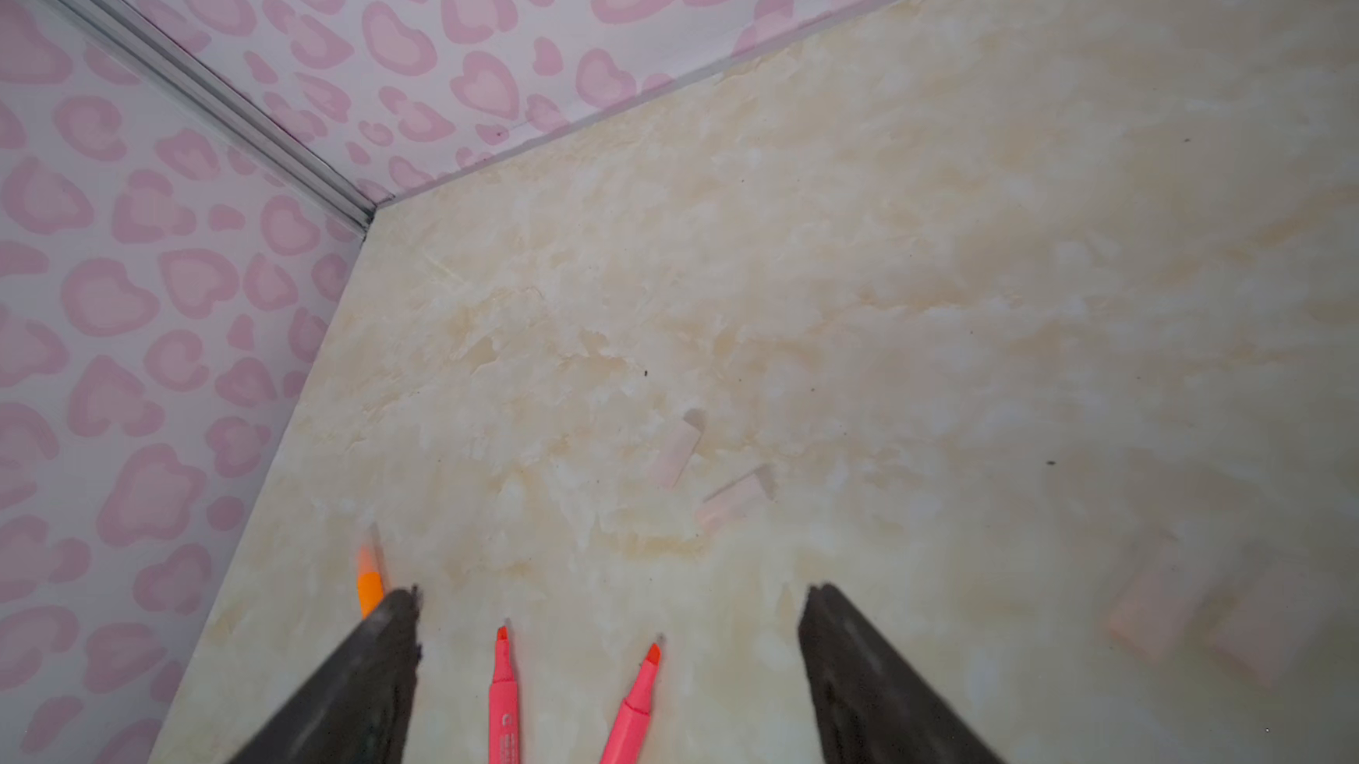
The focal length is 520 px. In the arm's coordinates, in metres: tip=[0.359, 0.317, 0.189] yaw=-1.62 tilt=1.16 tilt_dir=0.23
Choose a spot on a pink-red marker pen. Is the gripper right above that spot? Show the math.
Pink-red marker pen: at (623, 747)
Going straight down, the gripper lands at: (832, 668)
Gap right in the picture ≈ -0.095 m
Gap up in the picture ≈ -0.026 m
Picture right, in the arm's axes = (cos(yaw), sin(yaw)) = (cos(-1.62), sin(-1.62)) = (-0.049, -0.999)
Picture up, in the arm's axes = (-sin(yaw), cos(yaw)) = (0.999, -0.049)
Move = gap right * picture right + gap up * picture up = -0.095 * (-0.049, -0.999) + (-0.026) * (0.999, -0.049) = (-0.021, 0.096) m
Goal = tip + move = (0.359, 0.317) + (-0.021, 0.096) = (0.338, 0.413) m
Length of the move = sqrt((-0.021)^2 + 0.096^2) = 0.098 m
Lined up (within 0.02 m)? 0.098 >= 0.02, so no
